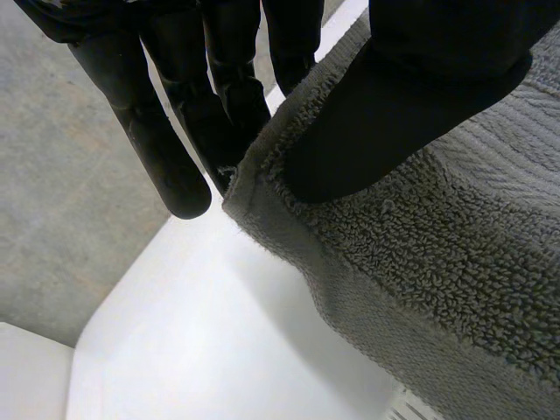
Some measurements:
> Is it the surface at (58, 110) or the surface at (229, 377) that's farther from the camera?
surface at (58, 110)
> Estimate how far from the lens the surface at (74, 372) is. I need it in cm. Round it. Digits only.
42
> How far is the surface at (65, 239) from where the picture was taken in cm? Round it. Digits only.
46
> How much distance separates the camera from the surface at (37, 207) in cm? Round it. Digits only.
44
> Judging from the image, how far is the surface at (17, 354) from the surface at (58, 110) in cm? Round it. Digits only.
30
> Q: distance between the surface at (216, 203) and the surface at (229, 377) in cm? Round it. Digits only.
23
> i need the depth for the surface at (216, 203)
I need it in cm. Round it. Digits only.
44
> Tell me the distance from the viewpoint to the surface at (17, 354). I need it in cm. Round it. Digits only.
41
